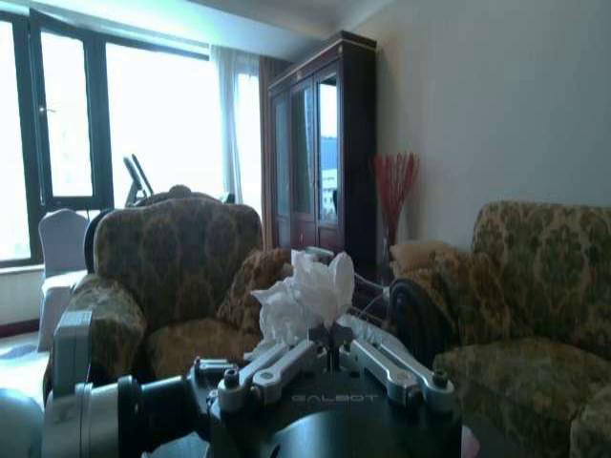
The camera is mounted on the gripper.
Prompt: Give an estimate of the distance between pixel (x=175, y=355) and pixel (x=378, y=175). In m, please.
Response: 2.005 m or so.

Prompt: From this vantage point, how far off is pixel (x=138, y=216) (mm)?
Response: About 1809 mm.

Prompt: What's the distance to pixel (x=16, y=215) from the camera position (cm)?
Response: It's roughly 327.5 cm from the lens.

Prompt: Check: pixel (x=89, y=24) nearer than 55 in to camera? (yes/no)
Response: No

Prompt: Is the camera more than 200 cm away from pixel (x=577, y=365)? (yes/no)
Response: No

